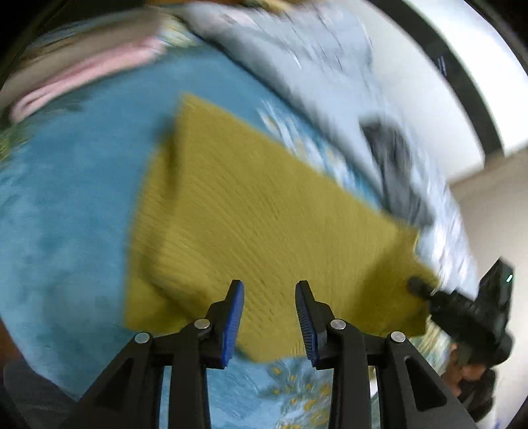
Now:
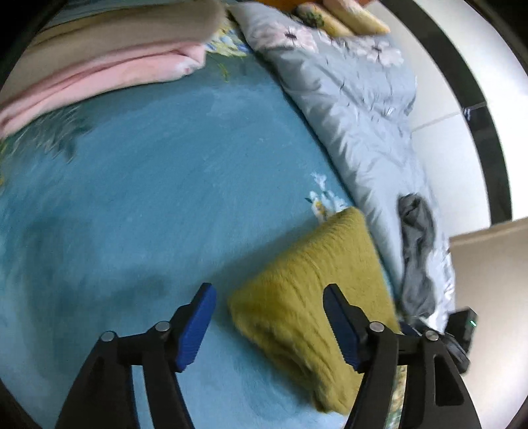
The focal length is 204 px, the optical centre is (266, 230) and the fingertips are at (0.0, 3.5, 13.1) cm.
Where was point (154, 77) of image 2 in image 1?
[129, 64]
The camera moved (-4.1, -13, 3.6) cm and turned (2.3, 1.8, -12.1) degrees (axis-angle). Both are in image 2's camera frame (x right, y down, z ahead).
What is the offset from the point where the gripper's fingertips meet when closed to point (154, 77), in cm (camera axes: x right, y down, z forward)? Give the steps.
Match in image 1: (129, 64)
Lens distortion: too large to triangulate
Depth ~ 16.4 cm
Right of the camera ~ -13.4 cm
Down from the camera ~ -18.3 cm
Offset = (right, down, depth) - fingertips = (-13.4, -18.3, 16.4) - (0.0, 3.5, 13.1) = (-13.4, -21.8, 3.3) cm
Is that point where the fingertips would close? no
